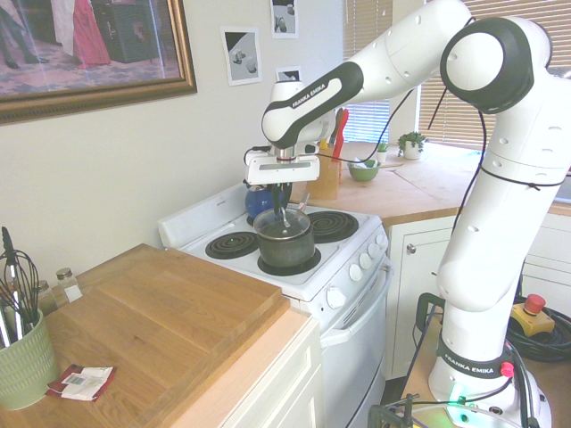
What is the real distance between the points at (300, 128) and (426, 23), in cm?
28.1
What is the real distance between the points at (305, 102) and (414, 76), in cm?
19.9
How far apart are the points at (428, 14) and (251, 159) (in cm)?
49.5
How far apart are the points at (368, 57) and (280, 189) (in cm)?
42.7
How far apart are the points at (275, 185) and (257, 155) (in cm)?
9.6
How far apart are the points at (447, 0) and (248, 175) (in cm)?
54.6
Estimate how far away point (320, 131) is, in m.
0.80
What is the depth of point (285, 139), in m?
0.74
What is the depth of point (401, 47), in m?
0.58
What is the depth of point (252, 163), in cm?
89.8
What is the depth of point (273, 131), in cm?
74.8
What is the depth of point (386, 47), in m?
0.59
